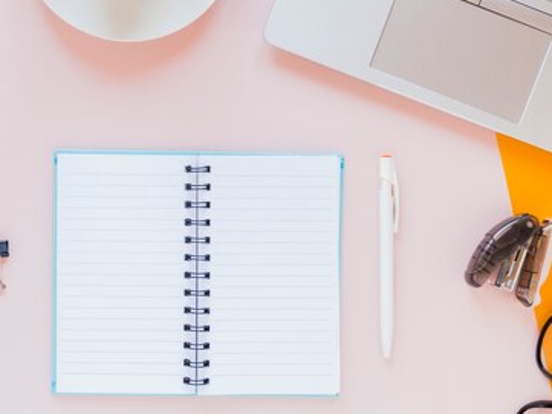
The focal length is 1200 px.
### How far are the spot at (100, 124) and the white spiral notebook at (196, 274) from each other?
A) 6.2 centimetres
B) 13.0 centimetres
B) 13.0 centimetres

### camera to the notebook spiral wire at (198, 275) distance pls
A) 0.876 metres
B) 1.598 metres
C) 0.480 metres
A) 0.876 metres

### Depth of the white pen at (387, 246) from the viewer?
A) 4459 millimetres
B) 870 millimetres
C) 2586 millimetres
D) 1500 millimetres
B) 870 millimetres

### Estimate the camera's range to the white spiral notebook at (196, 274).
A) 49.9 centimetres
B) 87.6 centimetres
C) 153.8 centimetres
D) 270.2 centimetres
B) 87.6 centimetres

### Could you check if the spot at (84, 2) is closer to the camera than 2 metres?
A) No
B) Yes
B) Yes

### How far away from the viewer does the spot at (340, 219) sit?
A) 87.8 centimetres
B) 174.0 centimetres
A) 87.8 centimetres

